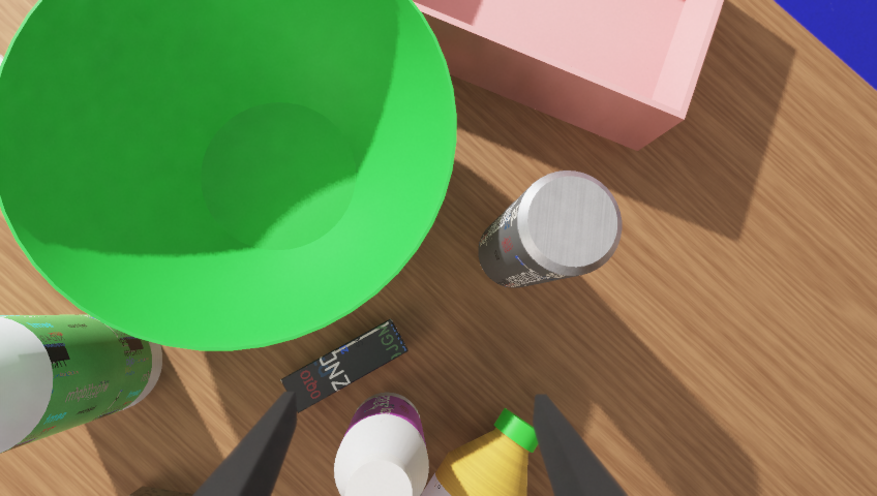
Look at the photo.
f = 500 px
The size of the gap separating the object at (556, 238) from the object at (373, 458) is 10.4 centimeters.
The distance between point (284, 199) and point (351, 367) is 13.0 centimeters.
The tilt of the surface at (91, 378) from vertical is 0 degrees.
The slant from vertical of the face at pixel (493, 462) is 52 degrees.
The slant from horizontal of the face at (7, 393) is 62 degrees.
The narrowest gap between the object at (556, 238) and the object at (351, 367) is 7.5 centimeters.
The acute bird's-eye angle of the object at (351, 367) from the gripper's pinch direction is 30 degrees.
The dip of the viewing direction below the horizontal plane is 82 degrees.
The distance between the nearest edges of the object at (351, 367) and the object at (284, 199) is 4.3 centimeters.
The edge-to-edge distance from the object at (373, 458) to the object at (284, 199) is 5.6 centimeters.
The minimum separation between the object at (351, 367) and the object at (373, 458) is 1.6 centimeters.
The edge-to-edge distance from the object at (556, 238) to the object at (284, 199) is 3.6 centimeters.
